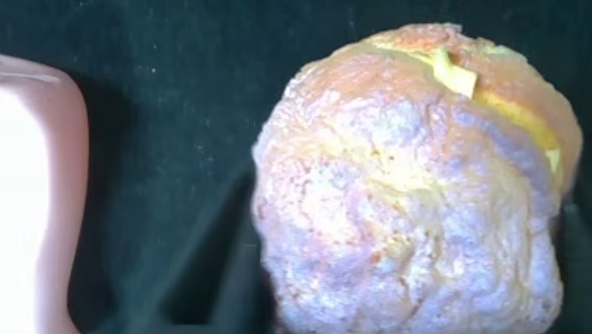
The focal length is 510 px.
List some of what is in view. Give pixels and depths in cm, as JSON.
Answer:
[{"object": "brown bun", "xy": [407, 209], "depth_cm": 8.5}]

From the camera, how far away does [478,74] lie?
0.322 ft

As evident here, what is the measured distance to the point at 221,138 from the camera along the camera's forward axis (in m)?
0.124

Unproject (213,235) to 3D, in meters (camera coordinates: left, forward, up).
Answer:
(0.016, 0.107, -0.014)

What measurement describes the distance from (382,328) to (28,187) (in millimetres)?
76

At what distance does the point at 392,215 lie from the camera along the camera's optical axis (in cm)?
8.5

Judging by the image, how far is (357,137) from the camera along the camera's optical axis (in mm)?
92

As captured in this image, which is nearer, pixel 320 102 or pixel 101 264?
pixel 320 102

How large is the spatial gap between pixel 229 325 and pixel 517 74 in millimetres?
74

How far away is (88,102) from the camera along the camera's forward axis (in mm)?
126

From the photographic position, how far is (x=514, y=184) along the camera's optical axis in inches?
3.46

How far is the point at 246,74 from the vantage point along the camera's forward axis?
11.8cm

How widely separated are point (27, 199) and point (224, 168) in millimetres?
41

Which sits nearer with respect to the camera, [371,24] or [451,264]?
[451,264]

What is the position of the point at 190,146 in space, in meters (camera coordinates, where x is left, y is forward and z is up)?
(0.025, 0.126, 0.005)

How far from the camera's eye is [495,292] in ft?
0.278

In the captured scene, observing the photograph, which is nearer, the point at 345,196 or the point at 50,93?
the point at 345,196

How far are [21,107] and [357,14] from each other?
2.72 inches
